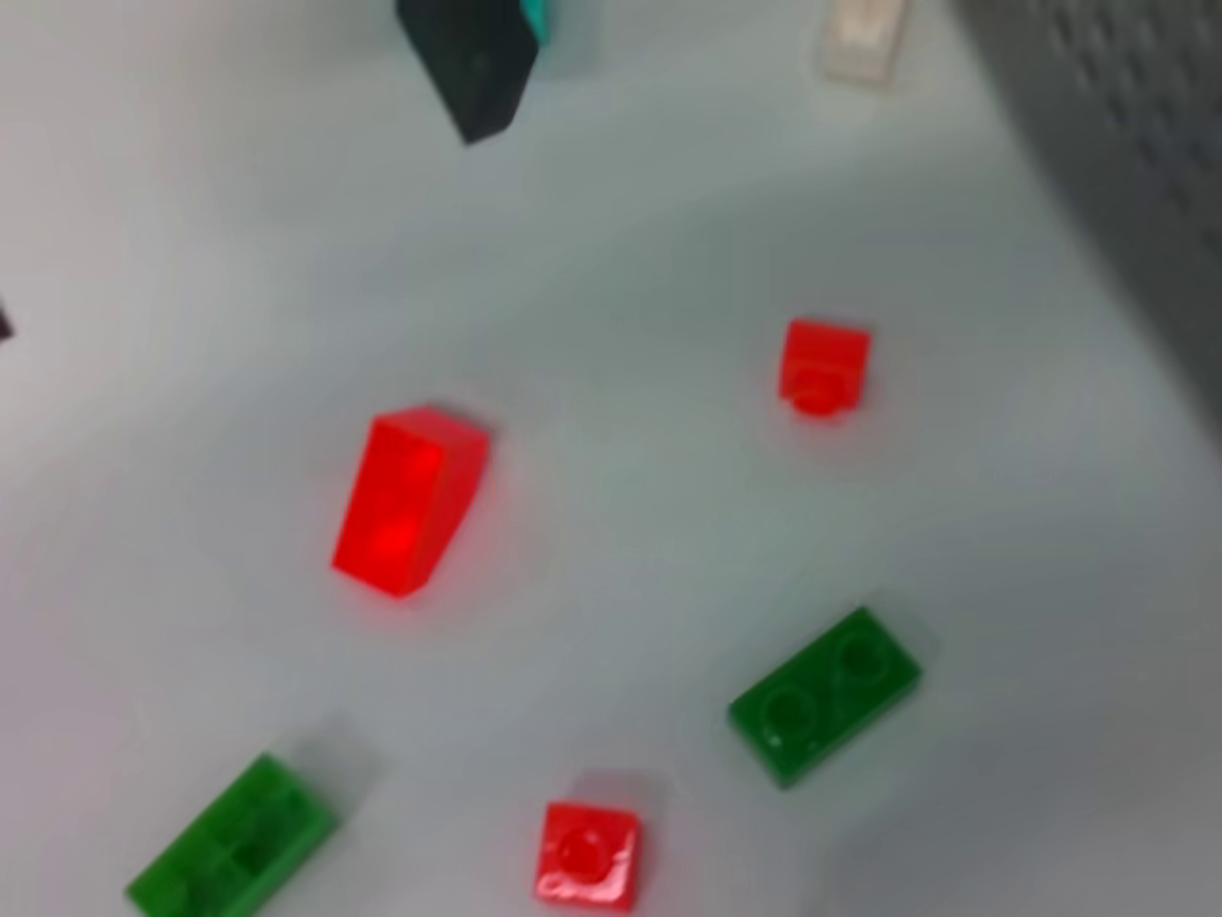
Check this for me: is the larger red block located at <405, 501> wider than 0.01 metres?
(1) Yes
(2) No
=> 1
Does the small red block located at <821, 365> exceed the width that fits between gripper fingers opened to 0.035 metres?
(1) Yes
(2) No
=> 2
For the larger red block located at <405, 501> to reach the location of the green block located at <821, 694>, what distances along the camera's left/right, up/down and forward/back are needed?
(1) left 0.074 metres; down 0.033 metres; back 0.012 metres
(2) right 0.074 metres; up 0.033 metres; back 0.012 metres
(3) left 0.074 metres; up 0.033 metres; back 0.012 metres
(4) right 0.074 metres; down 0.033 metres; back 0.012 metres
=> 4
